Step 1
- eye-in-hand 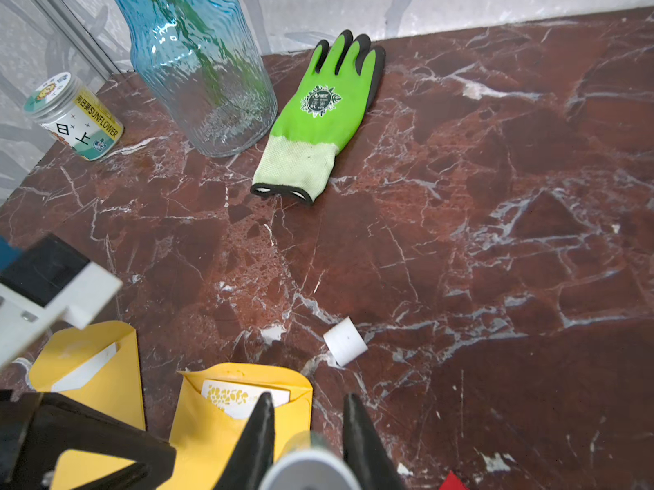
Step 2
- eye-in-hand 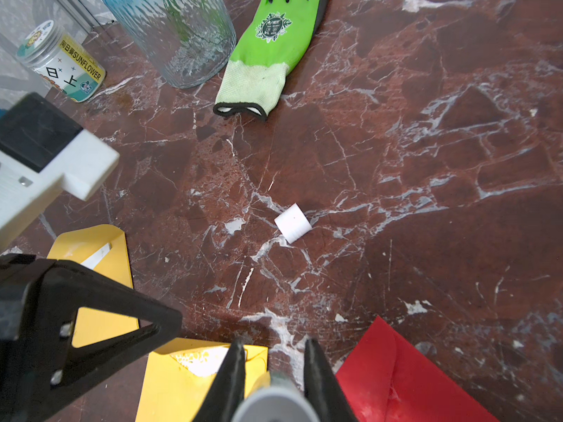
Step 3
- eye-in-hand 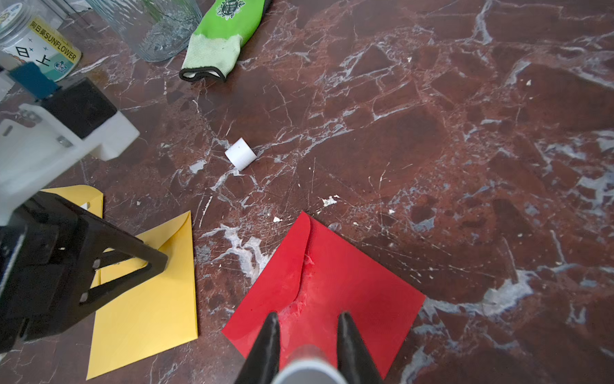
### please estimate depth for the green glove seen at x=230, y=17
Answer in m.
0.335 m

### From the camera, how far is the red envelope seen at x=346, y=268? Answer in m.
0.179 m

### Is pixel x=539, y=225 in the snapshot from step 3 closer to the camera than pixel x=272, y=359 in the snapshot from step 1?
yes

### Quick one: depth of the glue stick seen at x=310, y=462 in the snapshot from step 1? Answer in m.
0.066 m

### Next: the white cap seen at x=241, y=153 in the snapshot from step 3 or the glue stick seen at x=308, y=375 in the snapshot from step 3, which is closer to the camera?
the glue stick

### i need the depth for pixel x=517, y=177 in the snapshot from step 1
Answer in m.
0.238 m

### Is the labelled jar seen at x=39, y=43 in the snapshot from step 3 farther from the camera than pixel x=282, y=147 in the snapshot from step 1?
yes

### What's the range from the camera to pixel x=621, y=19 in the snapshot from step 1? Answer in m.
0.289 m

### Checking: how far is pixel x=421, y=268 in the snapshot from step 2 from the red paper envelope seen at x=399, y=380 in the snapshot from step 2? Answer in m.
0.069 m

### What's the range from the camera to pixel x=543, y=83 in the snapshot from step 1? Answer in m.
0.275 m

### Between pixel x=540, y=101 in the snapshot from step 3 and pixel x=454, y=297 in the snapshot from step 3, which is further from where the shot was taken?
pixel x=540, y=101 in the snapshot from step 3

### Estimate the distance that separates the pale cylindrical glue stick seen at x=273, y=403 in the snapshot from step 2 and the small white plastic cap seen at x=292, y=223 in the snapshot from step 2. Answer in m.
0.128 m

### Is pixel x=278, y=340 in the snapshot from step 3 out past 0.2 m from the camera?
no

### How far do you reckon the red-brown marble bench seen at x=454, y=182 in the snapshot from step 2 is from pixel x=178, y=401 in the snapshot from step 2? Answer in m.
0.265 m

